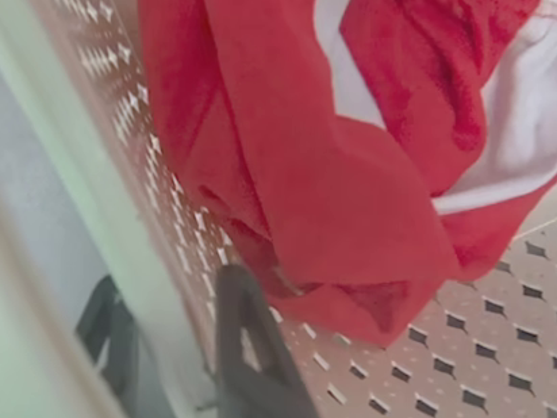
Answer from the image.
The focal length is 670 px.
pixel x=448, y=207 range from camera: 20.4 cm
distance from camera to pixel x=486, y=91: 20.4 cm
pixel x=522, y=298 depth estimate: 21.5 cm
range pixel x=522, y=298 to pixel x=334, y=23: 10.6 cm
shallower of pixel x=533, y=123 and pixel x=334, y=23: Pixel x=334, y=23
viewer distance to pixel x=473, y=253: 21.4 cm
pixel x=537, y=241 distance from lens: 23.5 cm
